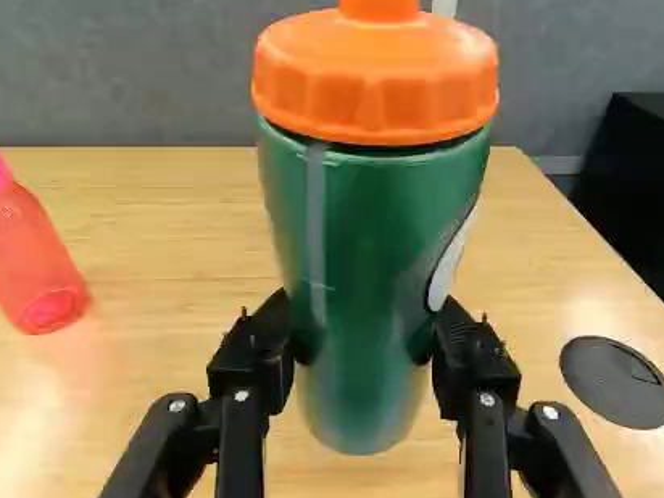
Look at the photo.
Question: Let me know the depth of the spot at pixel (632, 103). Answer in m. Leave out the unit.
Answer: 0.620

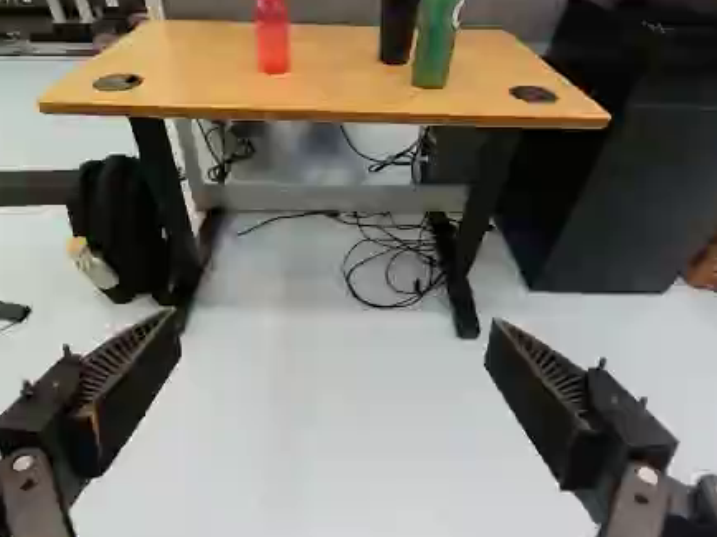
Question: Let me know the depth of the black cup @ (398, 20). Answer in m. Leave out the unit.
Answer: 0.792

